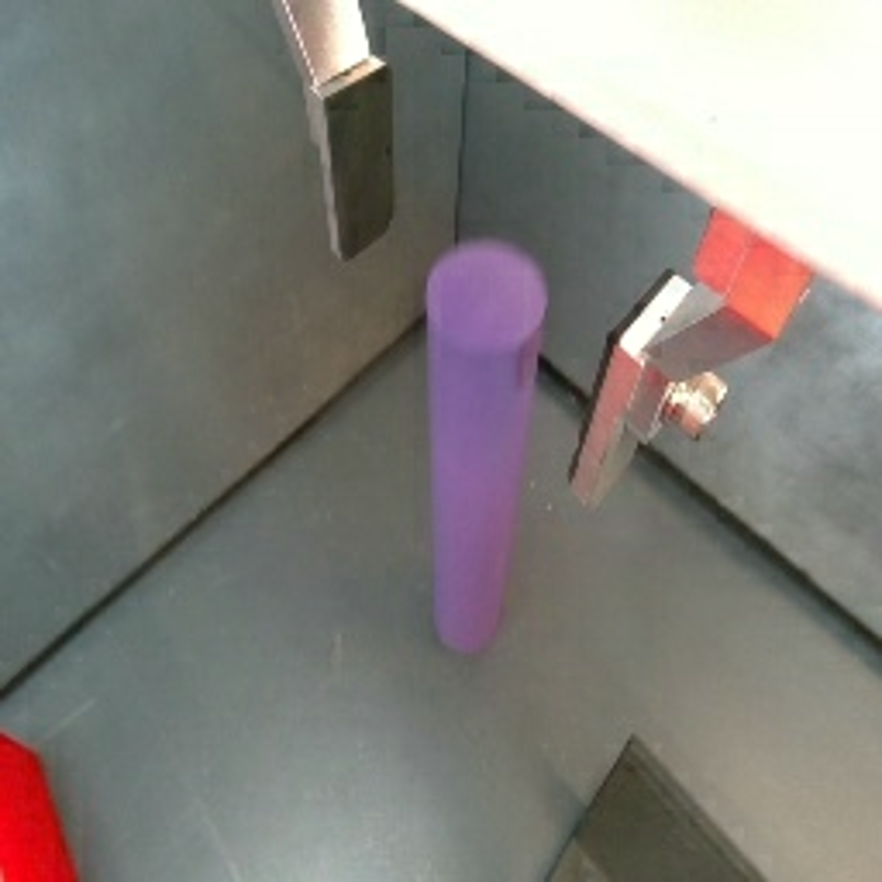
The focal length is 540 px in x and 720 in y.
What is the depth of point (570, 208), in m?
0.32
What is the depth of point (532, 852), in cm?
21.5
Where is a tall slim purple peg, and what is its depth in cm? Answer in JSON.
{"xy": [484, 304], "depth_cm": 14.3}
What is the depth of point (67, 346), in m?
0.25
